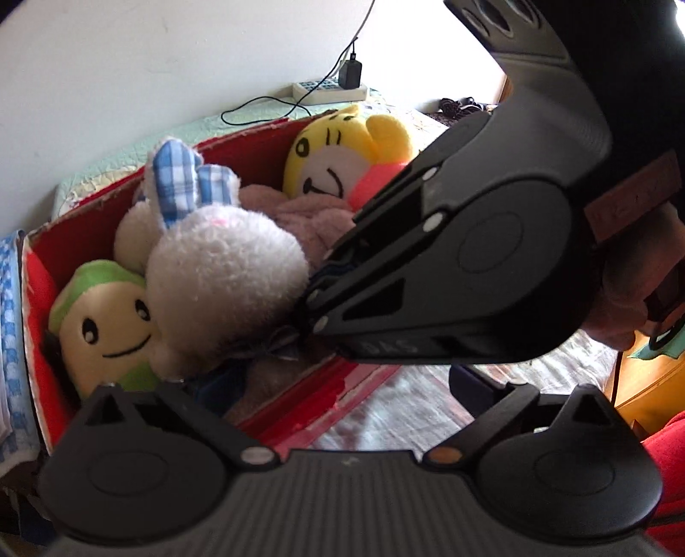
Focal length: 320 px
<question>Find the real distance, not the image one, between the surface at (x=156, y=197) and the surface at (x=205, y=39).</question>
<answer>approx. 22 in</answer>
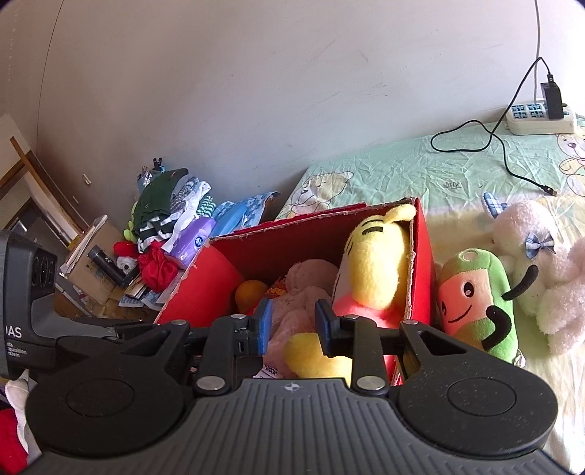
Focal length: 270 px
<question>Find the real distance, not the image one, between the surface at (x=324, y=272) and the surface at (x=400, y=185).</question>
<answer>approx. 12 in</answer>
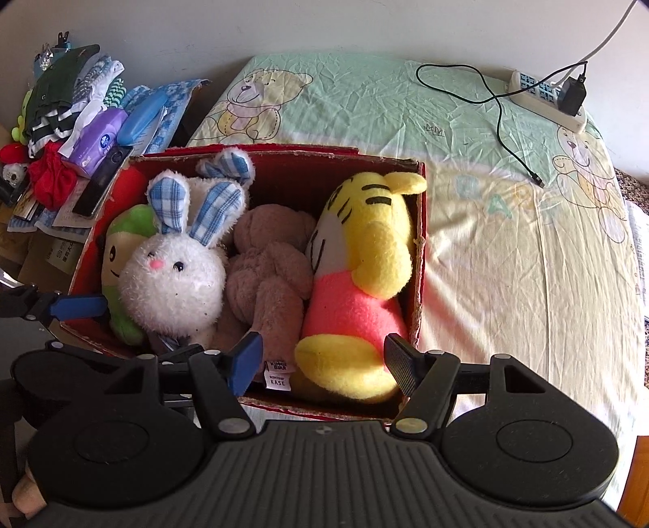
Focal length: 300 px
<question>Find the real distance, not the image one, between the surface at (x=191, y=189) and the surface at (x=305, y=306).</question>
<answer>approx. 5 in</answer>
